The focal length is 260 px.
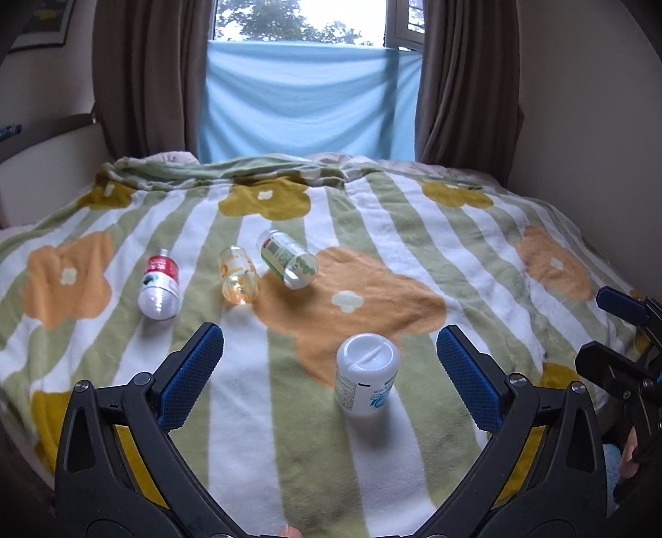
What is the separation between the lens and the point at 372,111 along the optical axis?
1.117 metres

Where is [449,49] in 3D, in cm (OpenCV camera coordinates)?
(54.4, -94.0, 79.4)

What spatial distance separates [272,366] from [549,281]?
59.6 cm

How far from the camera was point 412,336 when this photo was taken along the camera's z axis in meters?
0.325

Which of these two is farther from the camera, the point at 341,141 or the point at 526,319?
the point at 341,141

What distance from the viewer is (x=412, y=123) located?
117.6cm

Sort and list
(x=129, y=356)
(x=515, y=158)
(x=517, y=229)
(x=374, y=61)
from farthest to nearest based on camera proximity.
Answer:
(x=515, y=158) > (x=374, y=61) > (x=517, y=229) > (x=129, y=356)

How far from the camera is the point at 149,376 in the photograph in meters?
0.066

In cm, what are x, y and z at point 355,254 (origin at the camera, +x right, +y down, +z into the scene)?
(4.6, 0.1, 48.7)

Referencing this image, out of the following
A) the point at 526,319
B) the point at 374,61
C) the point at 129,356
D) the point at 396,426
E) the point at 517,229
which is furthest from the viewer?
the point at 374,61

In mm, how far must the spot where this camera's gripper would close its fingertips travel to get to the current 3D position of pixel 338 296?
261

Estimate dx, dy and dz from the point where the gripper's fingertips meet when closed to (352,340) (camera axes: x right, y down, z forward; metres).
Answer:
(0.020, 0.049, 0.106)

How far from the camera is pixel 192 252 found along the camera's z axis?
0.453 metres

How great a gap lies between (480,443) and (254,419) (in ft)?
0.813

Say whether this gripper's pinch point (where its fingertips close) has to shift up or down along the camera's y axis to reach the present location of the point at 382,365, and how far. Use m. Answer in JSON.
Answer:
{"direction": "down", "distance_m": 0.065}

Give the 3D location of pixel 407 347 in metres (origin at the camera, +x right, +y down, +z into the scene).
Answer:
(0.100, 0.123, 0.309)

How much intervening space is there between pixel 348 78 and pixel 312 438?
130.0 centimetres

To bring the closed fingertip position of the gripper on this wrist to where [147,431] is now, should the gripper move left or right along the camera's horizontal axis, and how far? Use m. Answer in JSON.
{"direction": "left", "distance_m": 0.049}

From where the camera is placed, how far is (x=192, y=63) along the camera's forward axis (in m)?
0.707

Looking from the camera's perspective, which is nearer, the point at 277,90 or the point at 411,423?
the point at 411,423

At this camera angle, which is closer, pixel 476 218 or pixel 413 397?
pixel 413 397

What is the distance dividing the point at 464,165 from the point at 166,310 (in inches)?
53.81

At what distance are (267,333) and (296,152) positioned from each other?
1033 millimetres

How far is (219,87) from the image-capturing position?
91.7 centimetres

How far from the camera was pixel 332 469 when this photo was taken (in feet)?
0.583

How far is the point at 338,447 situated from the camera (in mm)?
199

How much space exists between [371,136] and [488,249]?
912 millimetres
